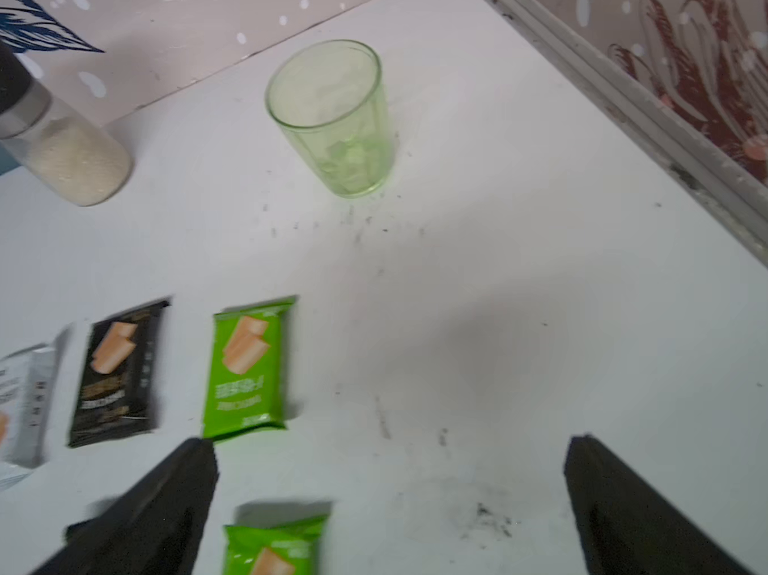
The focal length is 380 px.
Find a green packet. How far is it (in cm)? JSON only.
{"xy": [244, 406], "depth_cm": 20.9}
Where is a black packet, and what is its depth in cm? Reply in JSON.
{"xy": [115, 411], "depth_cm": 22.4}
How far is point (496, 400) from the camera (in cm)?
20.0
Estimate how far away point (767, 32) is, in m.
0.237
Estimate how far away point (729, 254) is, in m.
0.214
